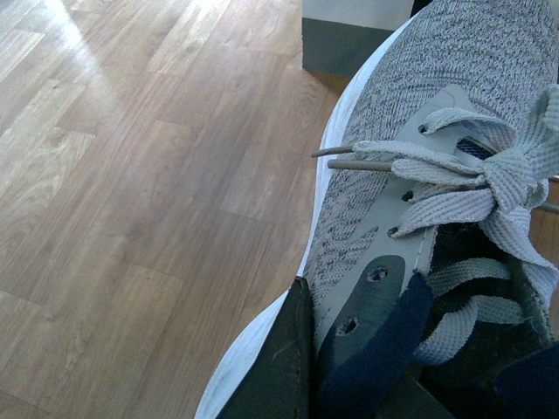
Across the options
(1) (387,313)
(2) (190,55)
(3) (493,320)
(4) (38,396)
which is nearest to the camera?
(1) (387,313)

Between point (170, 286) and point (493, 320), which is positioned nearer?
point (493, 320)

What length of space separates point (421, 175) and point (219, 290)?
506 mm

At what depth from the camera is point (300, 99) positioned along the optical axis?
29.16 inches

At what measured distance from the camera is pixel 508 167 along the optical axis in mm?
84

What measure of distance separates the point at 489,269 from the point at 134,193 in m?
0.669

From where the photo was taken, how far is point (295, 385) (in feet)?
0.200

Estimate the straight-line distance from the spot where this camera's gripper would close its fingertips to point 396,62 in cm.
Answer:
9.2

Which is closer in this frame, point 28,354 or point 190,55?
point 28,354

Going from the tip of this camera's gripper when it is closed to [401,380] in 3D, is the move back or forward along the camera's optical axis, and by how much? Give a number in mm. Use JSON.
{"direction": "back", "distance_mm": 37}

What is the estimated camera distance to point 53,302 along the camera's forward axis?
58.3 cm

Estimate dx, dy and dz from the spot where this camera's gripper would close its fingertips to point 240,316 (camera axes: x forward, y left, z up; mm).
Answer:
(430, 67, -136)

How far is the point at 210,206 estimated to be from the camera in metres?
0.637

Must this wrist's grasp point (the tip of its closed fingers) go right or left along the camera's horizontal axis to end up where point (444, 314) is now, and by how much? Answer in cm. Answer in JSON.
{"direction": "right", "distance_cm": 3.6}

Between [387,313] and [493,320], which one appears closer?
[387,313]

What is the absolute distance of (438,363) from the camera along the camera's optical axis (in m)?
0.088

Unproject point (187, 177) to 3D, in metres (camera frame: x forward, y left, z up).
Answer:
(0.674, 0.177, 0.070)

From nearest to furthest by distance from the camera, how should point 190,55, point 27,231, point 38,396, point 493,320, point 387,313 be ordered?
point 387,313 < point 493,320 < point 38,396 < point 27,231 < point 190,55

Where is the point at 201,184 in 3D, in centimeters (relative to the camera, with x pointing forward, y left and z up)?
(66.4, 14.8, 5.5)

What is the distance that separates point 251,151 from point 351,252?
61.8 centimetres

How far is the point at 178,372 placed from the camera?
0.508 m

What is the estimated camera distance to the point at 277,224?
60.2cm

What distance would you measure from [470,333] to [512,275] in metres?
0.022

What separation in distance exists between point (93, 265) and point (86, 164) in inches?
9.44

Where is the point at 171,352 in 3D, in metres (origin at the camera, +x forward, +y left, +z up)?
(0.523, 0.162, -0.210)

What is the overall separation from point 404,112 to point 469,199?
0.045 m

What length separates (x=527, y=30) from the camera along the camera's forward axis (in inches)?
5.26
